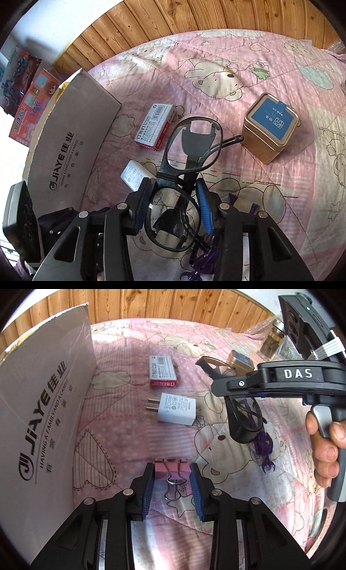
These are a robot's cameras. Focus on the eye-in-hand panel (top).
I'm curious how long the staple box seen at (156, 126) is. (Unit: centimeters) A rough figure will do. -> I make the staple box seen at (156, 126) about 7 centimeters.
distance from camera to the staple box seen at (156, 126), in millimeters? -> Close to 185 millimeters.
